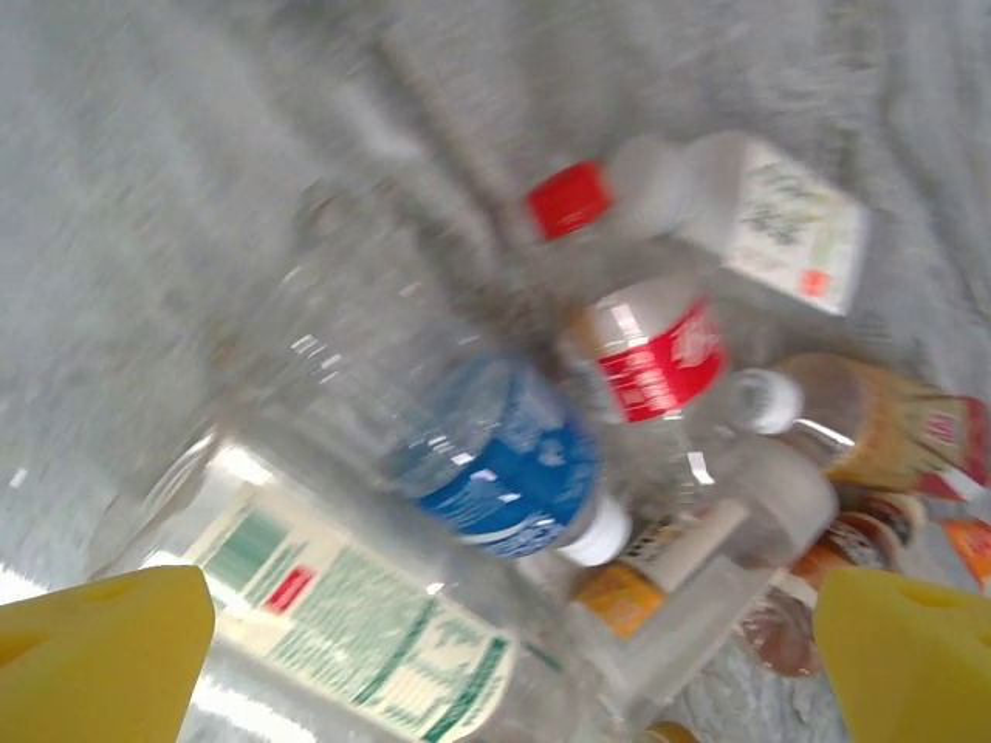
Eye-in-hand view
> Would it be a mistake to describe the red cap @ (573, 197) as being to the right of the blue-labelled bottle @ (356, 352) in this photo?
no
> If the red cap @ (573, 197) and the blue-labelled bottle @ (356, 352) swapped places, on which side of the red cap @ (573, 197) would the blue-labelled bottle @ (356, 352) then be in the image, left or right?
right
